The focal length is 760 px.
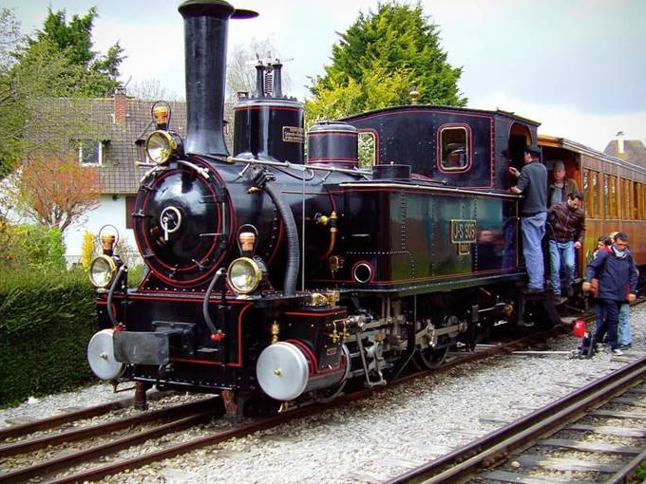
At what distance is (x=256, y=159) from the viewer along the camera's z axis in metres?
7.14

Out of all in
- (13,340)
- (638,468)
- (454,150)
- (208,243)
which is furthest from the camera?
(454,150)

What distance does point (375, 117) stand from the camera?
9939 millimetres

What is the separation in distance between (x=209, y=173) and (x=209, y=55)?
1.04m

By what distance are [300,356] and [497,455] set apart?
1.68 m

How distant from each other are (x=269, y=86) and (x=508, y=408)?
13.2 feet

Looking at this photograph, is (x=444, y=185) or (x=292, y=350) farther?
(x=444, y=185)

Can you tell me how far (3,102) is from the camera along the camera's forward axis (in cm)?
1125

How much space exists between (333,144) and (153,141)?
230cm

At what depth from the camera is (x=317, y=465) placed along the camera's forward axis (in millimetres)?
5726

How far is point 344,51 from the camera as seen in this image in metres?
31.2

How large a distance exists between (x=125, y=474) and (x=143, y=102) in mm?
28326

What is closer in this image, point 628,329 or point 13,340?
point 13,340

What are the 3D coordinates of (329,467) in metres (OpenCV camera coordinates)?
(0.05, 1.69, 5.68)

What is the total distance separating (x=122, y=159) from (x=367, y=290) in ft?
76.7

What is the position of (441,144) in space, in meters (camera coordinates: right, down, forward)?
(1.48, -1.22, 9.57)

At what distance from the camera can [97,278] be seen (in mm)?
7172

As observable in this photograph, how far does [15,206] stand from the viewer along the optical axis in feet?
61.7

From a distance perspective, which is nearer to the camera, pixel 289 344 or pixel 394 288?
pixel 289 344

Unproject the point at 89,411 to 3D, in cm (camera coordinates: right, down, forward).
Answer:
(-223, 162, 724)

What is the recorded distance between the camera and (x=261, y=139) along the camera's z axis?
7492 millimetres

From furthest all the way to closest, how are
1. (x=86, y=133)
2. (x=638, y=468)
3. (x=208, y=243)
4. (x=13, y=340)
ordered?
(x=86, y=133) → (x=13, y=340) → (x=208, y=243) → (x=638, y=468)

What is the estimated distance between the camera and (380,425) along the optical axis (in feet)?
22.7
